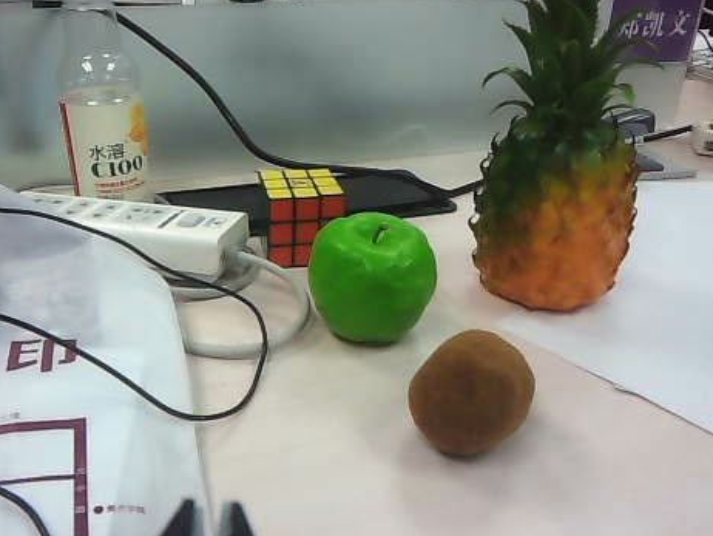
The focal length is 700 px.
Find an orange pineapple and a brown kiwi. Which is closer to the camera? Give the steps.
Orange pineapple: at (554, 193), depth ≈ 42.3 cm
Brown kiwi: at (469, 391), depth ≈ 32.4 cm
Comparison: 32.4 < 42.3
Closer: brown kiwi
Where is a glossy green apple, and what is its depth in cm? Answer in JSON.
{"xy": [371, 275], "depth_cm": 39.8}
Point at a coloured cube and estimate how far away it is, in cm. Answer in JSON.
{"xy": [301, 217], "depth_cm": 50.6}
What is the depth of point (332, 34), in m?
0.68
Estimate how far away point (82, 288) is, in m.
0.42
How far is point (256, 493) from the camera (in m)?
0.32
